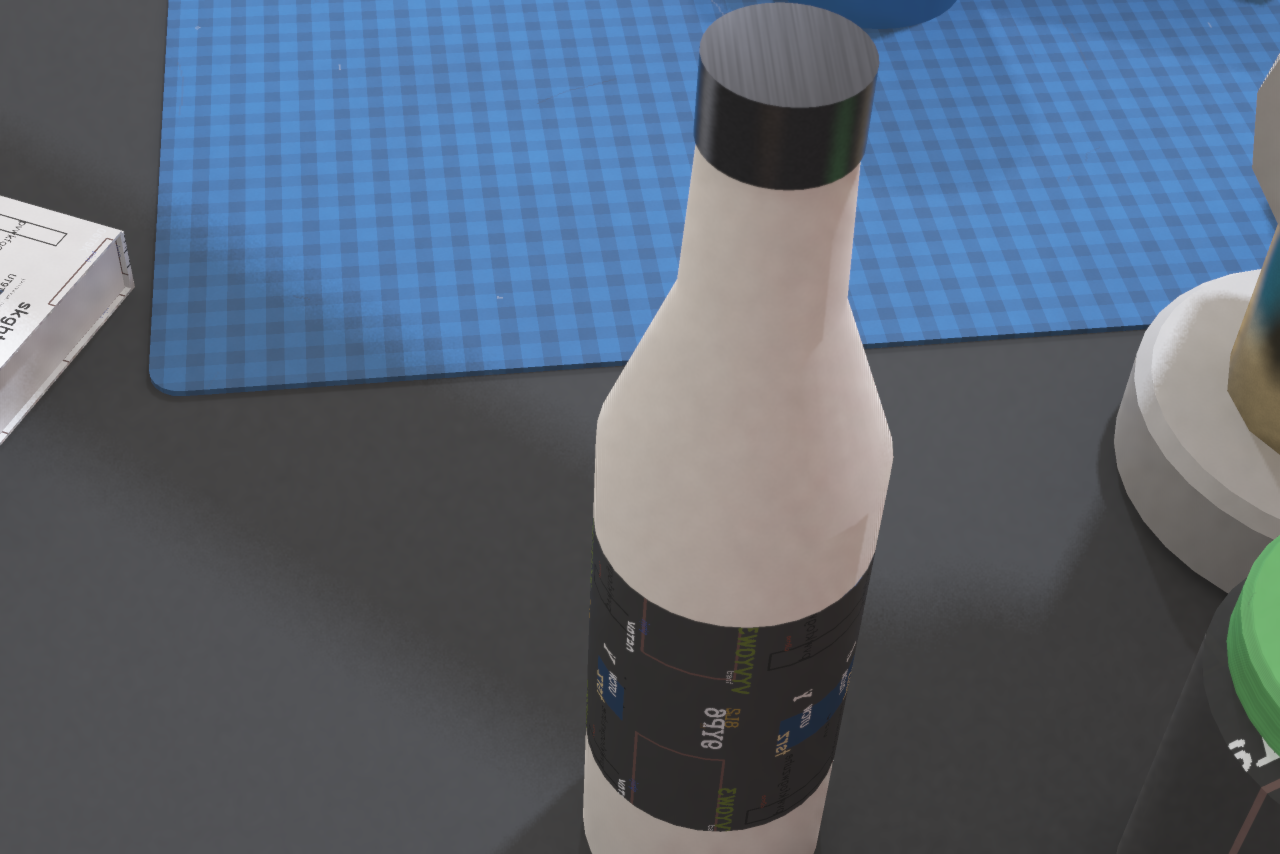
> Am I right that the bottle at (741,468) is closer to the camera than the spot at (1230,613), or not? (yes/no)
yes
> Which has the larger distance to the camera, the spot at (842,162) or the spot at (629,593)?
the spot at (629,593)
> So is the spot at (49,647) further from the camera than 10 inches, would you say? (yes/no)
yes
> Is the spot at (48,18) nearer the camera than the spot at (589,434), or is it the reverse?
the spot at (589,434)
